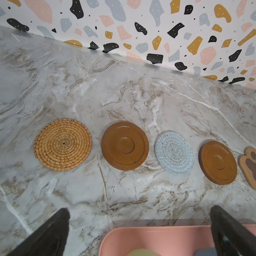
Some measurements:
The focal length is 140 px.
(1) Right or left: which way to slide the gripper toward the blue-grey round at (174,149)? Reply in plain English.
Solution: Hmm, right.
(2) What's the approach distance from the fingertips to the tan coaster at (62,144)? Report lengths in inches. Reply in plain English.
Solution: 7.7 inches more.
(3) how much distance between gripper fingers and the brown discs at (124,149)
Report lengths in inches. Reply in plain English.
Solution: Around 9.3 inches, I'd say.
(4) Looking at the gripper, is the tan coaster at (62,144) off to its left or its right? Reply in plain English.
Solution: Left, that's it.
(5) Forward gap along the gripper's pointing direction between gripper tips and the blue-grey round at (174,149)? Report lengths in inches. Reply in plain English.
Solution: About 9.6 inches along the axis.
